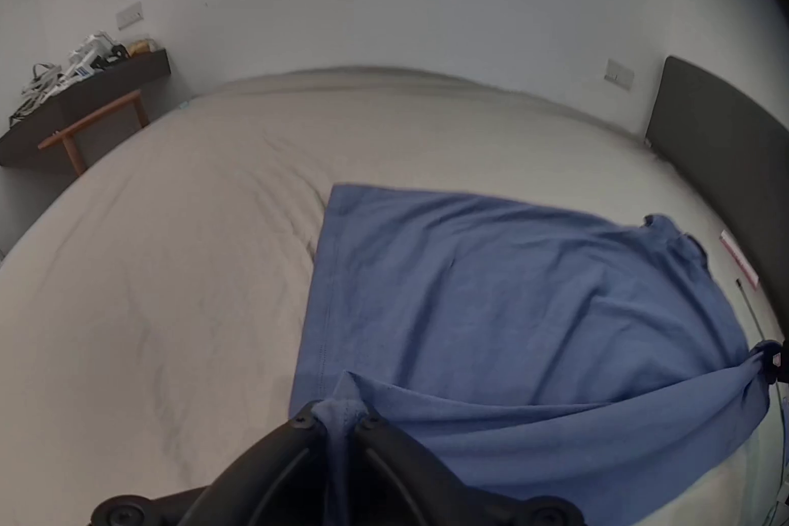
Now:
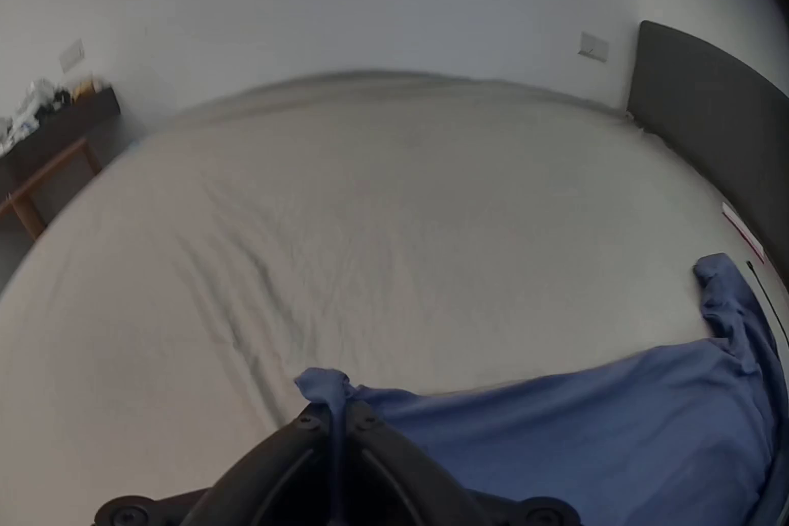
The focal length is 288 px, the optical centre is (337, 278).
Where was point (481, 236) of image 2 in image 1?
[488, 198]
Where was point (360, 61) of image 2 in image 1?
[401, 59]
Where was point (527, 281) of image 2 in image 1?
[522, 231]
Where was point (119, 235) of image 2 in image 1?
[178, 168]
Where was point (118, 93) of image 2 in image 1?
[170, 56]
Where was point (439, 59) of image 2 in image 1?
[474, 67]
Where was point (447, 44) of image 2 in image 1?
[482, 54]
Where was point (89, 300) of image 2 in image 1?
[148, 211]
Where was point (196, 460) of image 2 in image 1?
[246, 317]
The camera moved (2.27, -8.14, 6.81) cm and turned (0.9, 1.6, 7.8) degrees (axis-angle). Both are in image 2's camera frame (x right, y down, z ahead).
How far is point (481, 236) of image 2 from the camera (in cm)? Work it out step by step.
Match in image 1: (488, 198)
Lens distortion: too large to triangulate
Depth by eye ~ 27.5 cm
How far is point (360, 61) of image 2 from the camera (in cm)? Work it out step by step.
Match in image 1: (401, 59)
Lens distortion: too large to triangulate
Depth by eye ~ 82.1 cm
